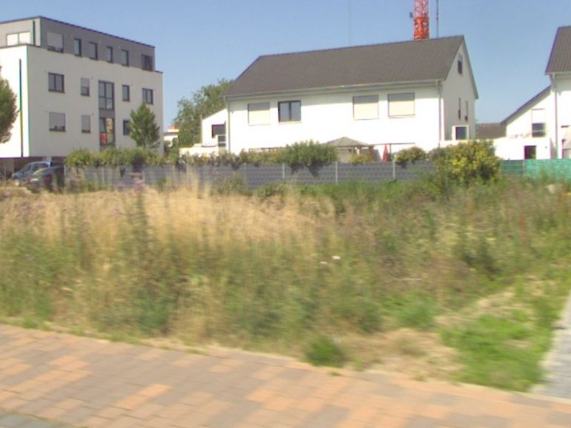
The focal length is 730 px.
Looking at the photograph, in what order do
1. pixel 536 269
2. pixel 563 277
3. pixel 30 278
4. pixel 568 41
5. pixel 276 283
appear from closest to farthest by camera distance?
pixel 276 283 < pixel 30 278 < pixel 563 277 < pixel 536 269 < pixel 568 41

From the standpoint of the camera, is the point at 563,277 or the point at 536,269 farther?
the point at 536,269

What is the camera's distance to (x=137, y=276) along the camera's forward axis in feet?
20.7

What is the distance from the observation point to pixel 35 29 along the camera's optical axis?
167 feet

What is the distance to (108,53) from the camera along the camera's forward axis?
194 feet

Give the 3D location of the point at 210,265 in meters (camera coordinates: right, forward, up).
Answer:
(-0.73, 6.97, -0.47)

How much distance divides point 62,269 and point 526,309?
14.7 feet

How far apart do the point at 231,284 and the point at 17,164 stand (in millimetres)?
59178

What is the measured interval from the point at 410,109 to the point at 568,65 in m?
8.46

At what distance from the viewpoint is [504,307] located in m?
7.28

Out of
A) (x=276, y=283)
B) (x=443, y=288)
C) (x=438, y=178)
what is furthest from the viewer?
(x=438, y=178)

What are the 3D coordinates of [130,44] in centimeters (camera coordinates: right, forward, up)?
(-1365, 6221, 1438)

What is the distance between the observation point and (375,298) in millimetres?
6538

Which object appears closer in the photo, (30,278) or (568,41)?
(30,278)

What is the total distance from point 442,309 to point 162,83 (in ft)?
205

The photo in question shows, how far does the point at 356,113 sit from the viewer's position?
4521 centimetres

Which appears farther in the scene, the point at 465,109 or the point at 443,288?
the point at 465,109

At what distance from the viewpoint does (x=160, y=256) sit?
661cm

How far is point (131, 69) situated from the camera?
2455 inches

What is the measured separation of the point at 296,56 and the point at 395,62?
8.18m

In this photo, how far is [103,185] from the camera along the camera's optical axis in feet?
121

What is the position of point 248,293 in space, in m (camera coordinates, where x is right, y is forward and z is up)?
(-0.32, 6.04, -0.63)

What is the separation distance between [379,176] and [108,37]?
3509 cm
